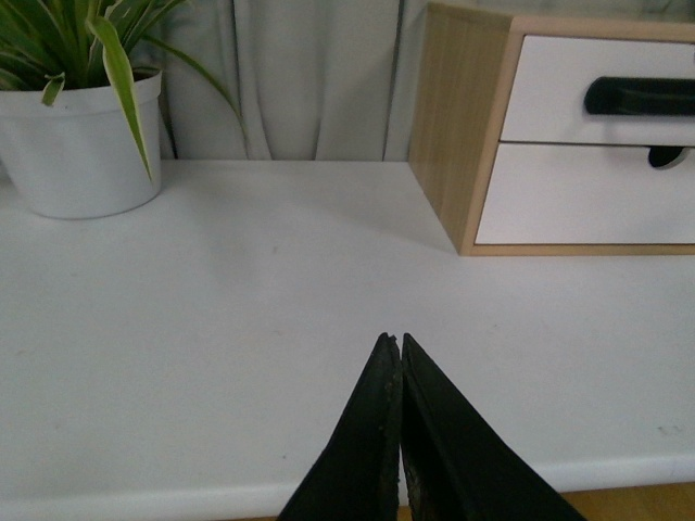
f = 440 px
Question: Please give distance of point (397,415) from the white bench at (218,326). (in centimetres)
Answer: 27.6

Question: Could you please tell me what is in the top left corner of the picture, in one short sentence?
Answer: It is a green leafy plant in a white pot.

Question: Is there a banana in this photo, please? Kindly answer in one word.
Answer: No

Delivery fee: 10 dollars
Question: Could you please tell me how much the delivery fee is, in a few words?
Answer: 10 dollars

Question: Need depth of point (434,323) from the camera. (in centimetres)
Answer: 34.0

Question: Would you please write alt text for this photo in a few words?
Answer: Robot gripper above a white tabletop

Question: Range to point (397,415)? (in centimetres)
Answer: 7.5

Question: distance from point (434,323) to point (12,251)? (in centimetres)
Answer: 39.7

